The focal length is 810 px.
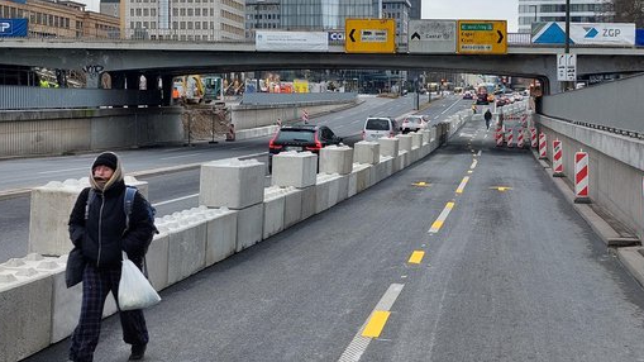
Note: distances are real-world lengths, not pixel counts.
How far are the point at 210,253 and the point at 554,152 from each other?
21.3m

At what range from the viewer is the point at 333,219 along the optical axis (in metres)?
15.9

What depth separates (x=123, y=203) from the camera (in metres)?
6.19

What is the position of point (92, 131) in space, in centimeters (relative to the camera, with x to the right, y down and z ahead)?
(-1281, -281, 4505)

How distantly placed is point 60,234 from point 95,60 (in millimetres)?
44096

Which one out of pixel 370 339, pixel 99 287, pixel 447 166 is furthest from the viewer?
pixel 447 166

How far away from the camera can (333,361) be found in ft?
22.1

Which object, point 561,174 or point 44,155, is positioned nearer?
point 561,174

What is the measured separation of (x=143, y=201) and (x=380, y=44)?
44.1m

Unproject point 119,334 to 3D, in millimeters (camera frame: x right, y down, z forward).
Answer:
(-1855, 1402, 7509)

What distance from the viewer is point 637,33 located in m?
47.9

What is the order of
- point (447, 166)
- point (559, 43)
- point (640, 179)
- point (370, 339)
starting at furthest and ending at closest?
1. point (559, 43)
2. point (447, 166)
3. point (640, 179)
4. point (370, 339)

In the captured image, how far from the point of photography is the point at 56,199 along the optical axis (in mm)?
8445

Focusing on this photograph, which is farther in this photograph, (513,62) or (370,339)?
(513,62)

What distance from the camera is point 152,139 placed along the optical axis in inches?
2183

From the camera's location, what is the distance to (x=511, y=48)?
166ft

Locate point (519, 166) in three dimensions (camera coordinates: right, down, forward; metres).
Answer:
(8.14, -0.62, 33.54)

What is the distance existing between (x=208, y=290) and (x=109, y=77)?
54686mm

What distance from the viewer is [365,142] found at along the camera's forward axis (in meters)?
23.8

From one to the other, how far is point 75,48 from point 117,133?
6.15 meters

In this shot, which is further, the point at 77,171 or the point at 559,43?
the point at 559,43

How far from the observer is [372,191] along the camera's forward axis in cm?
2154

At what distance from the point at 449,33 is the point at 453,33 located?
26cm
